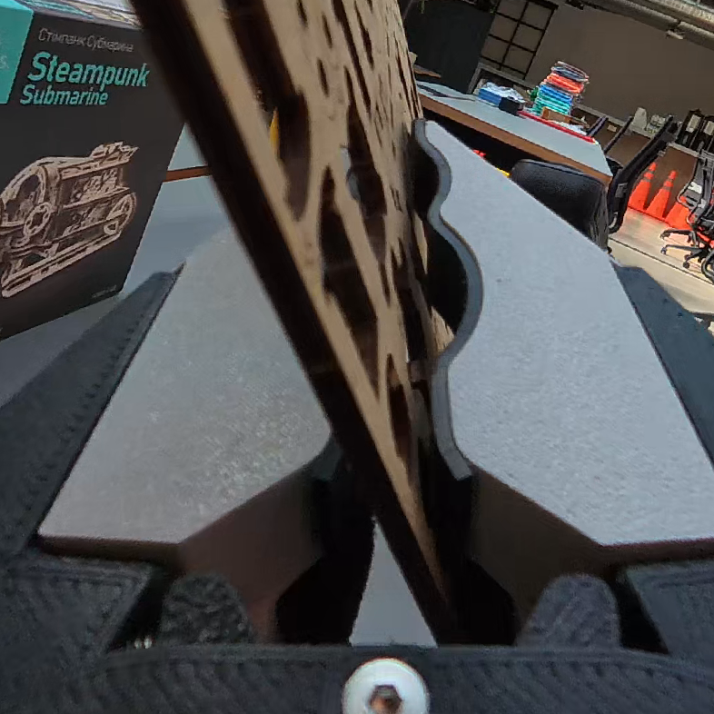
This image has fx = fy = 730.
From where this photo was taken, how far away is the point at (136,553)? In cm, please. 7.1 cm from the camera.
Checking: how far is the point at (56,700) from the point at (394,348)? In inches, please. Somewhere around 1.6 in.
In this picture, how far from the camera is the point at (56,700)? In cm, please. The depth is 5.9 cm.
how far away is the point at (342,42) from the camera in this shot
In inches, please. Somewhere near 3.0 in.
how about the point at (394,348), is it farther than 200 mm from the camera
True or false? False.
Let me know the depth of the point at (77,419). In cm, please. Depth: 8.1 cm.
